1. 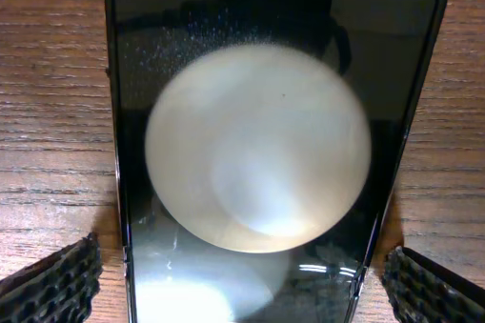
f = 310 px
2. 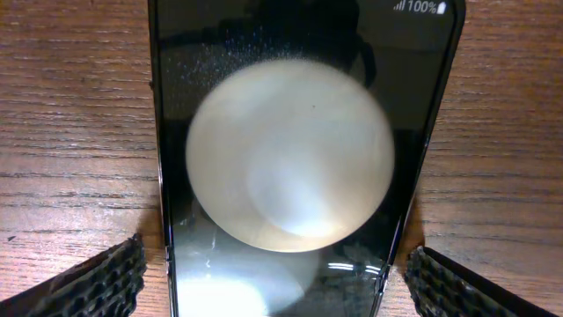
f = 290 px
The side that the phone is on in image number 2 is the right.
